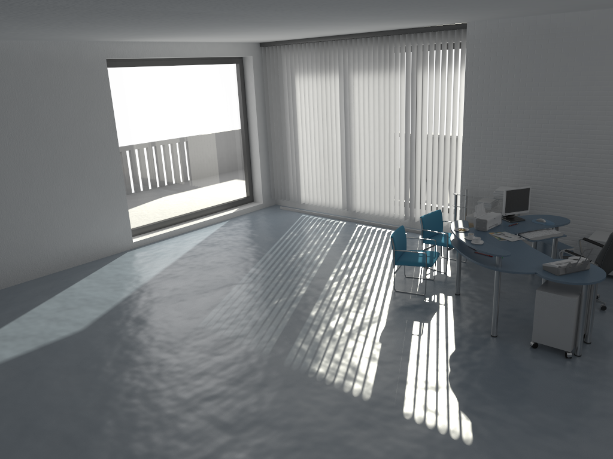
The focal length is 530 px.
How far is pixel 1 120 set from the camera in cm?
689

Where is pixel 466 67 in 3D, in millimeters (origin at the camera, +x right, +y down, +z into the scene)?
(2287, -2313, 7582)

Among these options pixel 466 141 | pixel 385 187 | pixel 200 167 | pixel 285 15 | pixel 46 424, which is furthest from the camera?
pixel 200 167

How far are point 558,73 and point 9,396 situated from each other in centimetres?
716

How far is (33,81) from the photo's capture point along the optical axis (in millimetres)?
7115

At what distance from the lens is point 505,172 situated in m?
7.59

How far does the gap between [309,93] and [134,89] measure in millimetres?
3008

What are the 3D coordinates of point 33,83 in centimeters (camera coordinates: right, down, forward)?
(-366, -195, 712)

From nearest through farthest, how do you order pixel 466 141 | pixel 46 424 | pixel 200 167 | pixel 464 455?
pixel 464 455, pixel 46 424, pixel 466 141, pixel 200 167

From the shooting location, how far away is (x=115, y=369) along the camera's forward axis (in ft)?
16.7

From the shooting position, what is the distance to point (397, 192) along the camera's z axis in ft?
29.5

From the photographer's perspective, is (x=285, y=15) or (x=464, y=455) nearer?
(x=464, y=455)

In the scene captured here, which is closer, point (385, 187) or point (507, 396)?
point (507, 396)

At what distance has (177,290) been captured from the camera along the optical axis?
6.88 metres

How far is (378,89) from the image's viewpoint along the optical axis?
28.8 feet

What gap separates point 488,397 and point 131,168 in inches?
263

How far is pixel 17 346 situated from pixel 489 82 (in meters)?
6.76

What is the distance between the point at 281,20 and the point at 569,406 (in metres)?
4.65

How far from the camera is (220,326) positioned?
5.85 metres

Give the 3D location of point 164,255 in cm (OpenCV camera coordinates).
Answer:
(-220, 41, 826)

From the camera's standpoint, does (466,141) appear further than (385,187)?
No

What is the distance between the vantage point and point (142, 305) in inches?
255

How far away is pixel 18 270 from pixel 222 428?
4710 millimetres
